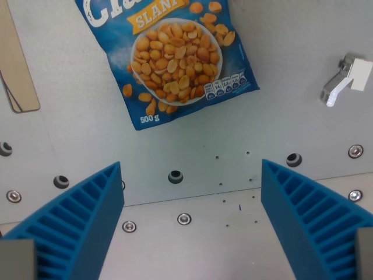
Query: Please determine how far apart the thin wooden board at [16, 64] and the small white plastic bracket at [345, 79] are. (Unit: mm)
Result: 366
Query: Please determine how far apart pixel [259, 45] and the grey metal table at [192, 140] are. (Unit: mm)
Result: 138
Query: Please determine how far apart pixel [16, 133] and pixel [194, 219] are. (Unit: mm)
Result: 259
